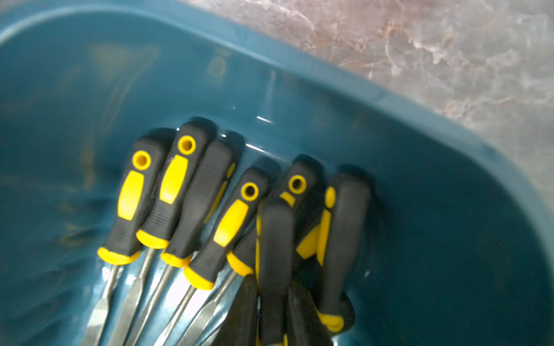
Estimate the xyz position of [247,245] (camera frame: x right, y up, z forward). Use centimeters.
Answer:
(-1.2, -3.4, 9.6)

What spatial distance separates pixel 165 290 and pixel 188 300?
0.045 feet

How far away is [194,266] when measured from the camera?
9.4cm

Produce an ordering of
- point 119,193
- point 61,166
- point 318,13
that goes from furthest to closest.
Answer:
point 318,13 > point 119,193 > point 61,166

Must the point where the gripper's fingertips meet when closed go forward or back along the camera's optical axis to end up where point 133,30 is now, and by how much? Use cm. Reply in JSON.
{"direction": "back", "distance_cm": 4.6}

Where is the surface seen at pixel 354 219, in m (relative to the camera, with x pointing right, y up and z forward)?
(0.035, -0.018, 0.080)

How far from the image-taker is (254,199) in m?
0.09

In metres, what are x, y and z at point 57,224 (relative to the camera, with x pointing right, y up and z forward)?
(-0.087, -0.020, 0.078)

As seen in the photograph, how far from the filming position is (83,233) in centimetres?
8.9

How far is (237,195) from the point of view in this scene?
9.4 cm

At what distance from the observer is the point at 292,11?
0.11 metres

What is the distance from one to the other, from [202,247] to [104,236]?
52 millimetres

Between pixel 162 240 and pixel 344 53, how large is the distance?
135 millimetres

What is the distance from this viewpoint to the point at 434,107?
0.11 meters

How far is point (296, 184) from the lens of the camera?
0.316 feet

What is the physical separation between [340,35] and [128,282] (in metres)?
0.17

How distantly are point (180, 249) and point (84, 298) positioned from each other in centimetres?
5.9

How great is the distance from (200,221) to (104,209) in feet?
0.16

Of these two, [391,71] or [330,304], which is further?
[391,71]

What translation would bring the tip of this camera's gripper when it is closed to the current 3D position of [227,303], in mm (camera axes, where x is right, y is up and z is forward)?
(-24, -15, 9)

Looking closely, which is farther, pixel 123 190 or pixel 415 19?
pixel 415 19

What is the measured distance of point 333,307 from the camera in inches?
3.30

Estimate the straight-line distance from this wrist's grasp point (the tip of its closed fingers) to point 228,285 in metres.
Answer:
0.03

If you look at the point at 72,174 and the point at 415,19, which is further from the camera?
the point at 415,19

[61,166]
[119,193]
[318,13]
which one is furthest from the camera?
[318,13]

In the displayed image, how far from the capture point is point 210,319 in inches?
4.03

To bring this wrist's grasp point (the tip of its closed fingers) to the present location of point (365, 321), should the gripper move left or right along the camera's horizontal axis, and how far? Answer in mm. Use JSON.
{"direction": "right", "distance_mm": 46}
